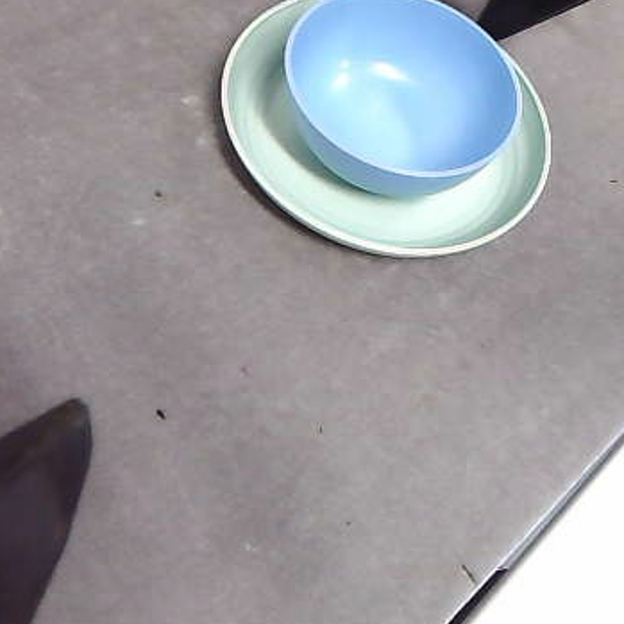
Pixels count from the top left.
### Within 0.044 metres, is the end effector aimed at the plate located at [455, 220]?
no

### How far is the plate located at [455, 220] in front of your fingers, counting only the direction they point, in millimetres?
343 millimetres

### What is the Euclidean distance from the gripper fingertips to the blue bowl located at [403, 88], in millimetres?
410 millimetres

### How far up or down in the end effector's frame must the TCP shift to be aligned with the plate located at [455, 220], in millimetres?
95 millimetres down

